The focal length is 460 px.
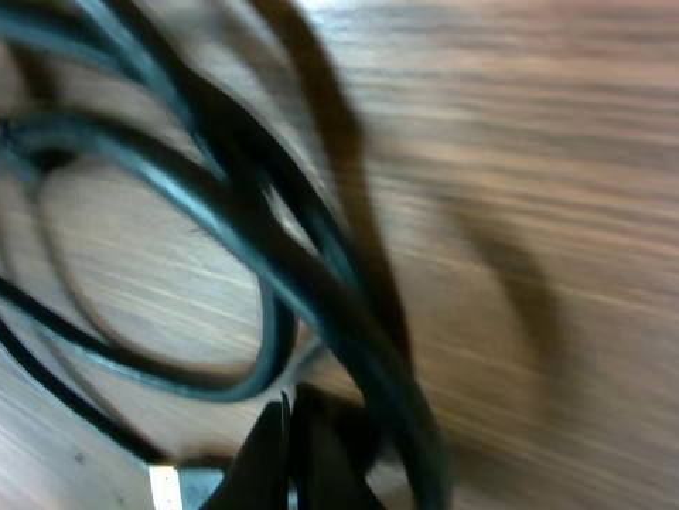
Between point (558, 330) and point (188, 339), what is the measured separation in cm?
7.5

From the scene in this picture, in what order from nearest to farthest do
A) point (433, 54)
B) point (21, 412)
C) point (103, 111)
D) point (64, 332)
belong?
point (433, 54) → point (103, 111) → point (64, 332) → point (21, 412)

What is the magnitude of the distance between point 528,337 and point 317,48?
50 millimetres

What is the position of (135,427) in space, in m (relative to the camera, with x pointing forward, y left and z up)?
(0.135, 0.062, -0.053)

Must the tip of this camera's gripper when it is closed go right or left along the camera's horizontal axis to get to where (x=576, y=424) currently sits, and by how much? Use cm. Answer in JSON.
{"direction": "right", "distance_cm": 4.4}

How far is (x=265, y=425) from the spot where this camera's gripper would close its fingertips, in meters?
0.018

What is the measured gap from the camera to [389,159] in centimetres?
6.5

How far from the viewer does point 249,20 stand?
0.065 metres

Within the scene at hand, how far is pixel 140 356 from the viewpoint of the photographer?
0.379 feet

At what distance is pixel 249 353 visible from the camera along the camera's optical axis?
3.77 inches

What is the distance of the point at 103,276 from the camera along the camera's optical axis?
0.354 feet

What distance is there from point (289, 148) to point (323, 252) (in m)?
0.017

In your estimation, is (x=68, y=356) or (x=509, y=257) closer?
(x=509, y=257)

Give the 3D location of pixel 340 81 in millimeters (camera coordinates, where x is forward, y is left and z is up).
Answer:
(63, 0, 24)

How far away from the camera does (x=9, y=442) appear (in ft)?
0.650

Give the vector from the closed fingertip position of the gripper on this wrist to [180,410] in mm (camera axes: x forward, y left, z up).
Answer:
(24, 33, -7)

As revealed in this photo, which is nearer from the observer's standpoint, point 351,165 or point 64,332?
point 351,165

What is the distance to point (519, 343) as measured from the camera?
0.069m

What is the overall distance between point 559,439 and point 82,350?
4.57 inches

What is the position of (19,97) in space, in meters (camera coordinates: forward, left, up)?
(0.095, 0.071, 0.035)

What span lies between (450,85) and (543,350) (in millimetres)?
39

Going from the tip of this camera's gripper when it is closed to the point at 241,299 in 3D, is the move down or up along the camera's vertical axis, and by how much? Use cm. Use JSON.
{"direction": "up", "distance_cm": 2.6}

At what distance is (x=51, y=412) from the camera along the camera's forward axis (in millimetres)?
159

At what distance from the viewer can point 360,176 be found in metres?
0.068

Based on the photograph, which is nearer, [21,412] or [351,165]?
[351,165]

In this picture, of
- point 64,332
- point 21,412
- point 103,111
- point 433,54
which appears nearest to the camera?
point 433,54
